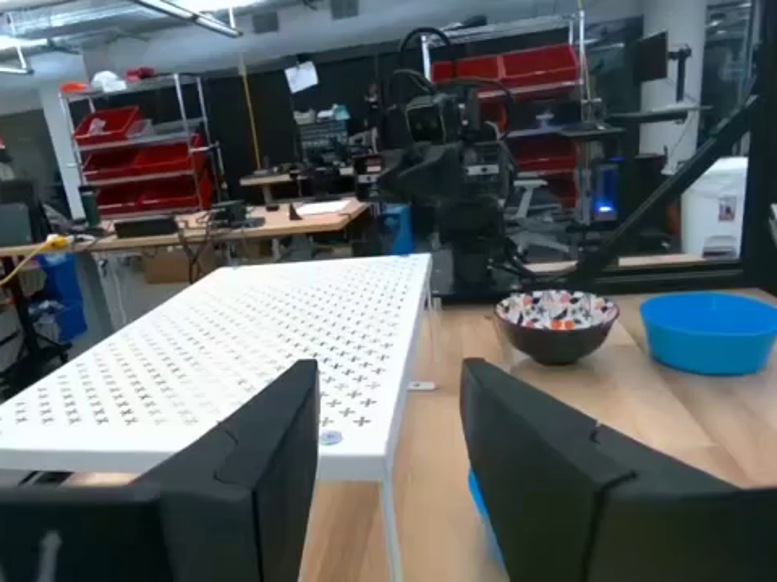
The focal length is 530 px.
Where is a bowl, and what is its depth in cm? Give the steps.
Location: (565, 332)
Opposite edges: (499, 327), (611, 327)
Span in the image = 611 - 499 = 112 px
True span ≈ 10.4 cm
Distance = focal length · true span / span in the image = 530 · 10.4 / 112 = 49.2 cm
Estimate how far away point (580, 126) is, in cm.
353.3
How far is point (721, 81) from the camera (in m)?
3.367
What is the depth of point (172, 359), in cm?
31.5
